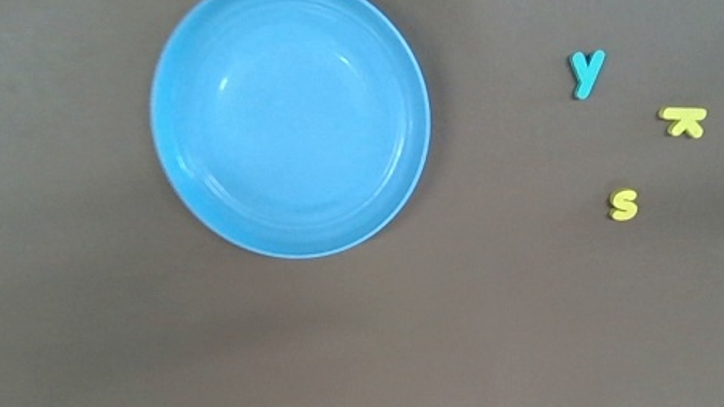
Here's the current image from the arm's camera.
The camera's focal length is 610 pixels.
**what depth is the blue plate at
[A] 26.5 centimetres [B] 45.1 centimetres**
[B] 45.1 centimetres

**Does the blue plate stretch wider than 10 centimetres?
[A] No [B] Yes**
[B] Yes

